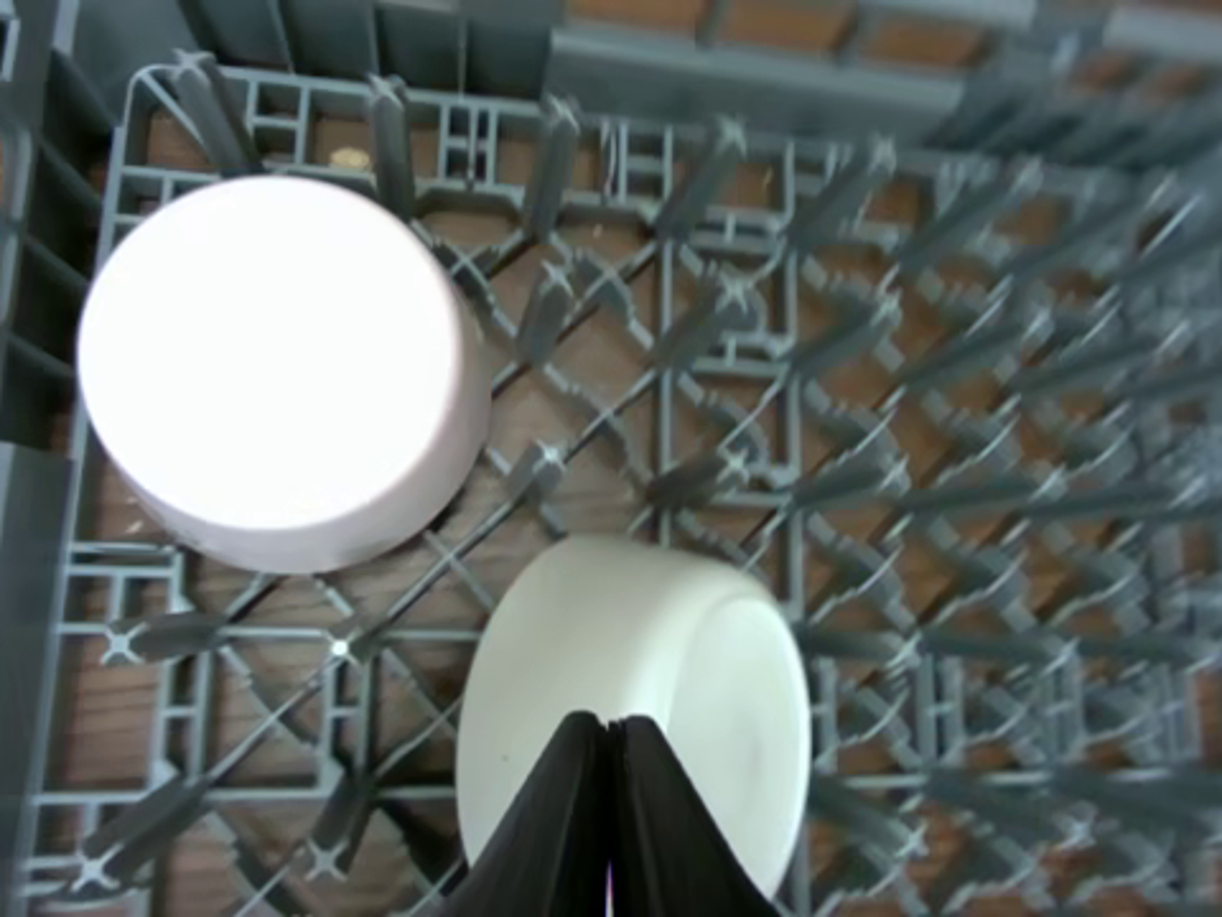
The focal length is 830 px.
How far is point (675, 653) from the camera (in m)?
0.20
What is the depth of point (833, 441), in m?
0.32
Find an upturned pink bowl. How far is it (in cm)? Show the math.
Pixel: (278, 365)
Edges: (171, 203), (398, 544)
Size in the image = √((398 − 171)² + (544 − 203)²) = 410 px
True size ≈ 11.1 cm
Distance from the camera = focal length × true size / size in the image = 830 × 11.1 / 410 = 22.5 cm
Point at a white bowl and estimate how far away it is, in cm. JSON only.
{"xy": [640, 689], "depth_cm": 19.0}
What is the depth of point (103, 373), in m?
0.21
